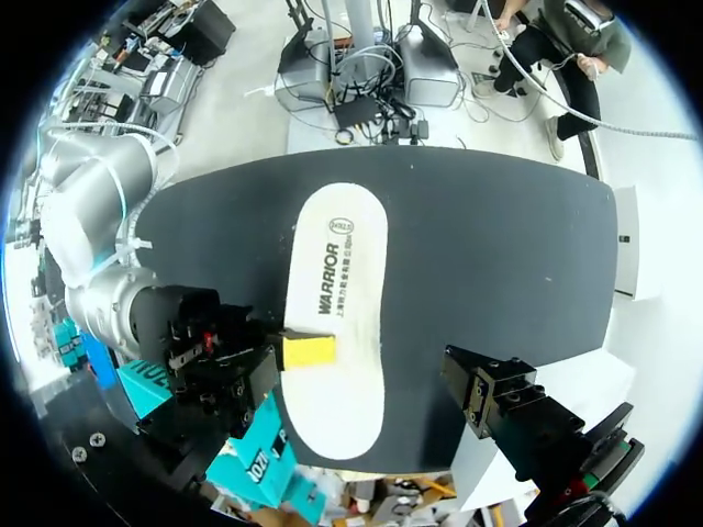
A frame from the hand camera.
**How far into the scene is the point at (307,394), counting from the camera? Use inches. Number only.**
6.5

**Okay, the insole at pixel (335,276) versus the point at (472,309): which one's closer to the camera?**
insole at pixel (335,276)

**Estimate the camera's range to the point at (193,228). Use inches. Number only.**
14.5

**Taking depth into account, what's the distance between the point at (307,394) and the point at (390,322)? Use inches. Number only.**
7.9

